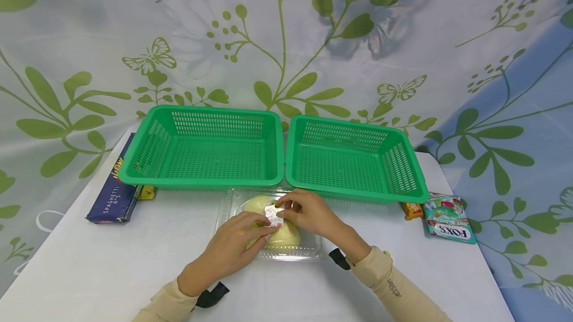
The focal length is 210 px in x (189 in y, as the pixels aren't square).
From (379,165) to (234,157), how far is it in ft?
1.492

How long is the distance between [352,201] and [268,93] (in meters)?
0.401

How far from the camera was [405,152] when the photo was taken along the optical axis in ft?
1.932

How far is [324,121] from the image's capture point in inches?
24.71

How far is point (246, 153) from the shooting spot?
63.0 centimetres

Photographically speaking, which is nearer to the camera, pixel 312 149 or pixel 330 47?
pixel 330 47

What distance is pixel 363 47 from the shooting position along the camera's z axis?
0.460 m

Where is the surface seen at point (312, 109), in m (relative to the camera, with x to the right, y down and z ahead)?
(0.085, -0.168, 0.608)

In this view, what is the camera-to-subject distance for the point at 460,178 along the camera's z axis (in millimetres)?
642

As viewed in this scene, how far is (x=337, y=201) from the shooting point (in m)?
0.580

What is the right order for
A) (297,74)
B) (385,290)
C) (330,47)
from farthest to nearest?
1. (297,74)
2. (330,47)
3. (385,290)

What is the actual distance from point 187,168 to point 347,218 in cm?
46.0

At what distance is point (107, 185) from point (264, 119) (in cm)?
42.4

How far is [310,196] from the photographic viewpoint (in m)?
0.393

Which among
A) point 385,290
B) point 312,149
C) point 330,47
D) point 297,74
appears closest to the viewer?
point 385,290

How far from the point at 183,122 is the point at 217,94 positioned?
14.4cm

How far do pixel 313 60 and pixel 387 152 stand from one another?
0.389 meters

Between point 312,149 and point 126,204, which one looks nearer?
point 126,204

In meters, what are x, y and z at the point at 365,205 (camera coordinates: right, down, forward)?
(0.227, 0.132, 0.579)

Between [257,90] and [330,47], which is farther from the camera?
[257,90]

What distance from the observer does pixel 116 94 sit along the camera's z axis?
547mm

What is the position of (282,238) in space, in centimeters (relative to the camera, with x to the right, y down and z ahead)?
(-0.1, 17.3, 42.7)

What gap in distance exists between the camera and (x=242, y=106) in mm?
610
